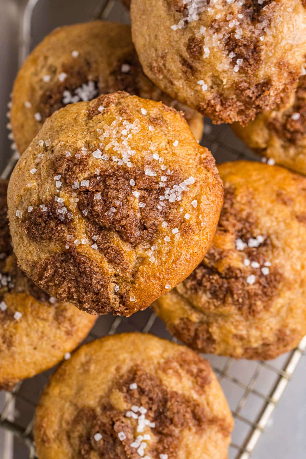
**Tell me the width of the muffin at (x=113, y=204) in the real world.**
approx. 3.0 inches

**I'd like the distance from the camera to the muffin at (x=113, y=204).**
approx. 9.0 inches

